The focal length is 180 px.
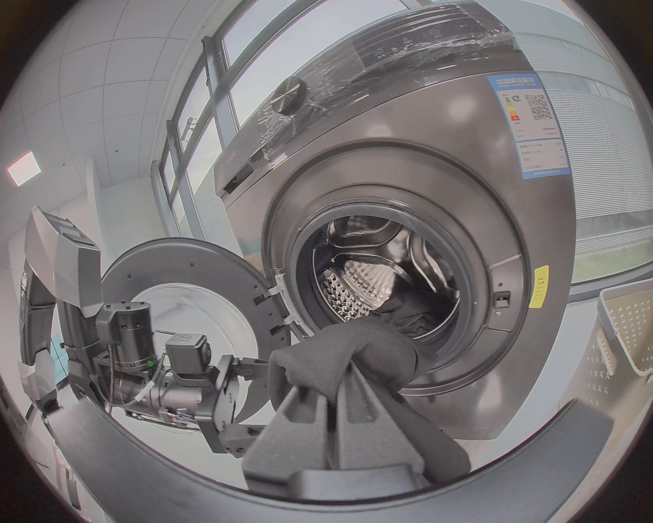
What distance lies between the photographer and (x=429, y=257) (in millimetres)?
444

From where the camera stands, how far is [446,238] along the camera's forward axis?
17.4cm

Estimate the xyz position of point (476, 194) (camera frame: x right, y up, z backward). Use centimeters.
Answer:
(15.3, 6.7, -14.1)

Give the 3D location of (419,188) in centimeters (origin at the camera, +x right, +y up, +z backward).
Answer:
(10.3, 8.0, -17.4)

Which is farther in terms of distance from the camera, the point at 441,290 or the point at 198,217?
the point at 198,217

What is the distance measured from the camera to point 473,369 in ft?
0.660

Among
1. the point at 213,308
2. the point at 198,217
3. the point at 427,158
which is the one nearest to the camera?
the point at 427,158

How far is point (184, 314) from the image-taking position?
0.264 meters

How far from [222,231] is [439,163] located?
2.019m

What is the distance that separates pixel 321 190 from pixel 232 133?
1.431 meters

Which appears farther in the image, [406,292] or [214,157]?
[214,157]

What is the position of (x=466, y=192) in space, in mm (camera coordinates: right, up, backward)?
(144, 71, -147)

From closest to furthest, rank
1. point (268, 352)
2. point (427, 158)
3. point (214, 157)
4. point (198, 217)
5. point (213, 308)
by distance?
point (427, 158) < point (213, 308) < point (268, 352) < point (214, 157) < point (198, 217)

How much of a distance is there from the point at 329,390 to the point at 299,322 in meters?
0.352

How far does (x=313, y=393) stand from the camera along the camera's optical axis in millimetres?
63

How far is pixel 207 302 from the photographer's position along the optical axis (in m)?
0.289

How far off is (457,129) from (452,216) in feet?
0.295

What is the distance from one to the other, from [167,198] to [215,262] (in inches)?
158.16

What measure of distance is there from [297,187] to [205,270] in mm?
222

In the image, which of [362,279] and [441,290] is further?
[362,279]

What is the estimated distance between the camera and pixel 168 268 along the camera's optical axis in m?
0.252

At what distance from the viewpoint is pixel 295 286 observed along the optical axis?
13.73 inches

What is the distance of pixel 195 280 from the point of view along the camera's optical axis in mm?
279
